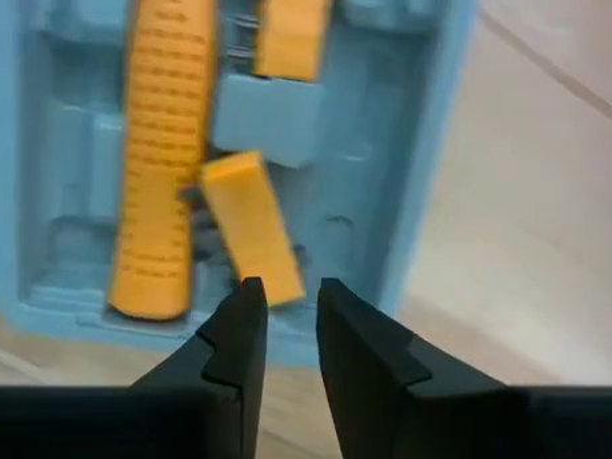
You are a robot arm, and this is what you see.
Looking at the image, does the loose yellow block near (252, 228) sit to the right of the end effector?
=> no
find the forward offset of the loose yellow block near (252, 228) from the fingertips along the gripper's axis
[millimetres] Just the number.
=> 24
